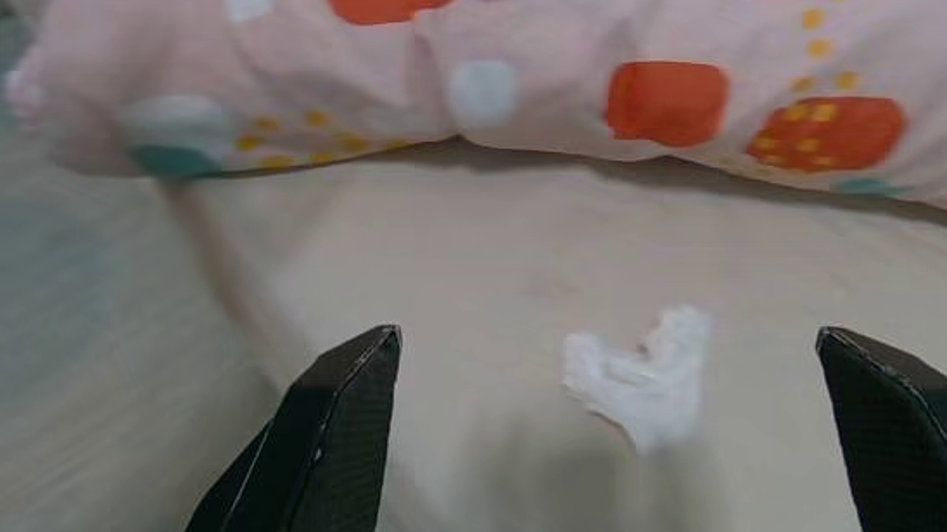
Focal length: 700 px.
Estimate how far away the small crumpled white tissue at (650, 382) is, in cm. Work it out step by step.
True size ≈ 6.7 cm
Edges: (579, 401), (704, 368)
Apparent size = √((704 - 579)² + (401 - 368)²) = 129 px
Distance = focal length × true size / apparent size = 700 × 6.7 / 129 = 36.4 cm
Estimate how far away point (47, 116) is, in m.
0.389
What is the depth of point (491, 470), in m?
0.340
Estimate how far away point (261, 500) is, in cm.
7.1
